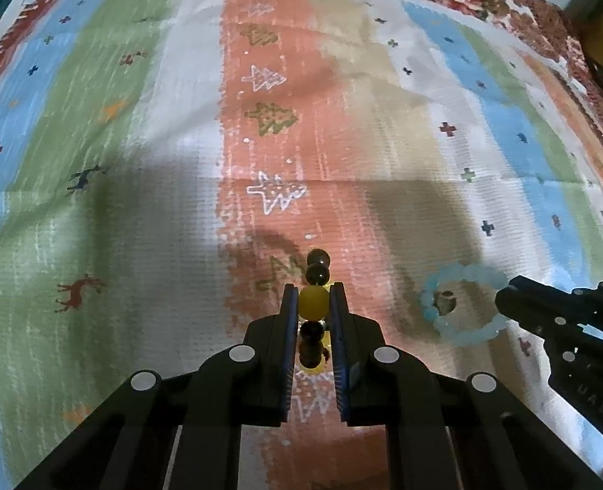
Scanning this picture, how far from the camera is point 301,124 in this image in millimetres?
255

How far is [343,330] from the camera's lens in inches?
3.58

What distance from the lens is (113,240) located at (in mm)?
186

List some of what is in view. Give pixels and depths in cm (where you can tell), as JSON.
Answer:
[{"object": "yellow-and-dark beaded bracelet", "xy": [314, 299]}, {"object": "blue bracelet", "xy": [462, 303]}, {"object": "striped cloth", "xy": [141, 197], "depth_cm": 20.0}]

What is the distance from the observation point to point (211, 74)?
0.262 meters

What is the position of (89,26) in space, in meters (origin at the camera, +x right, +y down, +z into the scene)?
(-0.271, -0.263, 0.260)

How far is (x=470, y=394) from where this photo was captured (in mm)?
63

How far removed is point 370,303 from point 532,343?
0.168m

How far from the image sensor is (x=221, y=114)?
237 mm

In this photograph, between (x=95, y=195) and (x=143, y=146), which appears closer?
(x=95, y=195)

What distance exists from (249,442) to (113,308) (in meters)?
0.113

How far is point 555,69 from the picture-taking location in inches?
23.12

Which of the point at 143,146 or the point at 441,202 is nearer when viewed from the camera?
the point at 143,146

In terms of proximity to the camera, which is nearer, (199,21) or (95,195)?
(95,195)

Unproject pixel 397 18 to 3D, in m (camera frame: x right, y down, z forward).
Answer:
(0.154, -0.360, 0.400)

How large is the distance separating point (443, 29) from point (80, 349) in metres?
0.655

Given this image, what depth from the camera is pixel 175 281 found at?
18.7 cm

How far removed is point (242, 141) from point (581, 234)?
435 mm
